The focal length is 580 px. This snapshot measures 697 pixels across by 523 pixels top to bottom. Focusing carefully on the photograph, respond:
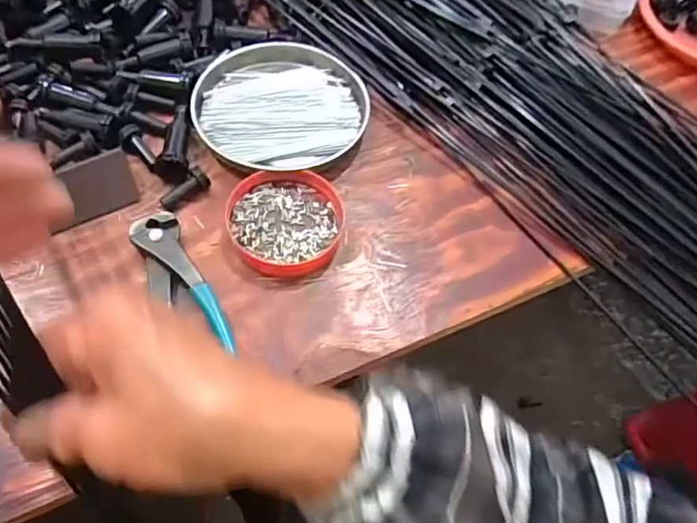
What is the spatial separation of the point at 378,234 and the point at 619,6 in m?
0.322

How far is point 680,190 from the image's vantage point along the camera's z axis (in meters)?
0.446

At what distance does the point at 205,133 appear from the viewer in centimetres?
43.1

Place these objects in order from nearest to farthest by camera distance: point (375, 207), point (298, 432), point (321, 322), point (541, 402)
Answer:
point (298, 432), point (321, 322), point (375, 207), point (541, 402)

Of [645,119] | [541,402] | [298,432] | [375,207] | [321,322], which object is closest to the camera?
[298,432]

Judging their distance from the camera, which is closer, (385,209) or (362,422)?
(362,422)

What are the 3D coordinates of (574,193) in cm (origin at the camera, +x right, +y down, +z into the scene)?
(16.1, -4.9, 44.6)

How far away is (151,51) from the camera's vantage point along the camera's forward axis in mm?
460

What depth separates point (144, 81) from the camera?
0.446 m

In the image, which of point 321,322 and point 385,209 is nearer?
point 321,322

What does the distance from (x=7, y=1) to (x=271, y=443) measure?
1.541 ft

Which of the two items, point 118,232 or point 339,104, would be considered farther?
point 339,104

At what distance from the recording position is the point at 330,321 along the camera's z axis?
1.212ft

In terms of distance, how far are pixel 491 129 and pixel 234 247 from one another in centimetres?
22.1

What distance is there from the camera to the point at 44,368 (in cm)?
22.3

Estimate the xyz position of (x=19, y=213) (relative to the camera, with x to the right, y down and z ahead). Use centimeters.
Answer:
(-12.6, -1.8, 20.5)

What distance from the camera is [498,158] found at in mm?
457

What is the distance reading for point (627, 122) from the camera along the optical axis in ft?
1.543

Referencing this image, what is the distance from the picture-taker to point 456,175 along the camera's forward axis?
447 millimetres

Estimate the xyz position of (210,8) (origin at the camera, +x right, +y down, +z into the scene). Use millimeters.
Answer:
(-123, -222, 498)

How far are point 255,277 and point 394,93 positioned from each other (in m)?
0.201

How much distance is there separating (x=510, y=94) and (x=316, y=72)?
154 millimetres

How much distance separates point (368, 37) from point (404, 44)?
0.031m
